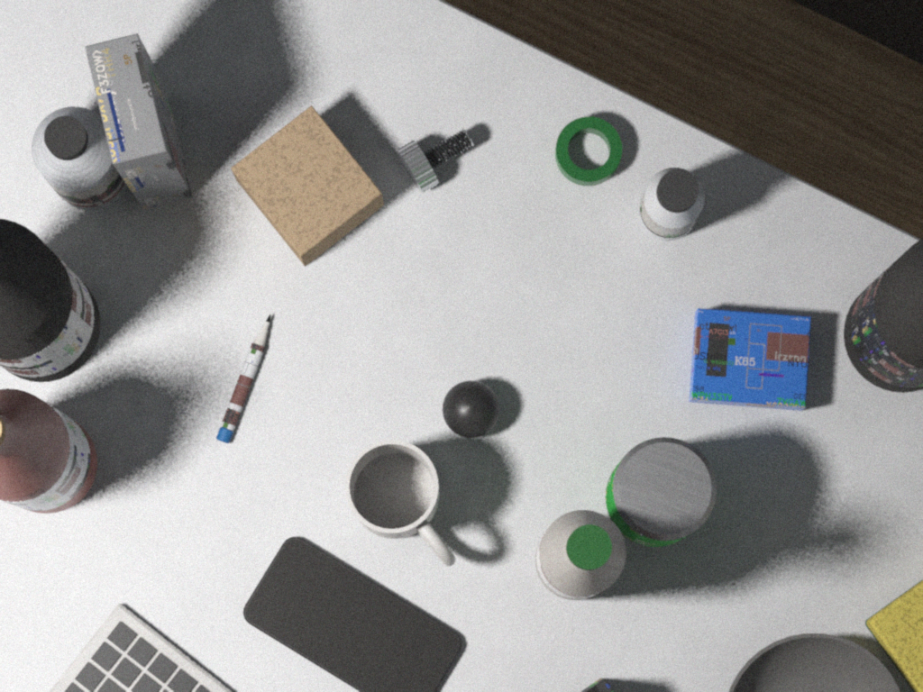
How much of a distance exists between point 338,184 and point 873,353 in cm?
41.1

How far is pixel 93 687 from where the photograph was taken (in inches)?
81.02

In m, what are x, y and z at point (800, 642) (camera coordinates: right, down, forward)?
(0.250, 0.219, 2.054)

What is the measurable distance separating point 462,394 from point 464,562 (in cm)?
12.9

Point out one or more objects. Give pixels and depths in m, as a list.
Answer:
- phone (349,623): 2.072 m
- bolt (431,158): 2.097 m

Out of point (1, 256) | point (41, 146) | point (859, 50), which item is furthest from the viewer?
point (859, 50)

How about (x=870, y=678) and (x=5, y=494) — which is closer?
(x=5, y=494)

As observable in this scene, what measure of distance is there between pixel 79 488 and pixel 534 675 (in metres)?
0.36

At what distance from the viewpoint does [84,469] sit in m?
2.03

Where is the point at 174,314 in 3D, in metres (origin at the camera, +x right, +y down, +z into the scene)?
(-0.217, -0.024, 2.107)

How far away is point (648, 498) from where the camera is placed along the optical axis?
198.1cm

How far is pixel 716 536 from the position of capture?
2088 millimetres

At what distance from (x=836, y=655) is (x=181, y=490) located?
0.50 metres

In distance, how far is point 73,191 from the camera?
6.665 feet

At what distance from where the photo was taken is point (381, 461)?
2090mm

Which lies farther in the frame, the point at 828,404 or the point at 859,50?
the point at 859,50

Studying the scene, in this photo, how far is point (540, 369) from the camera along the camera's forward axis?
2.10 meters

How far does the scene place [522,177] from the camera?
2.12 metres
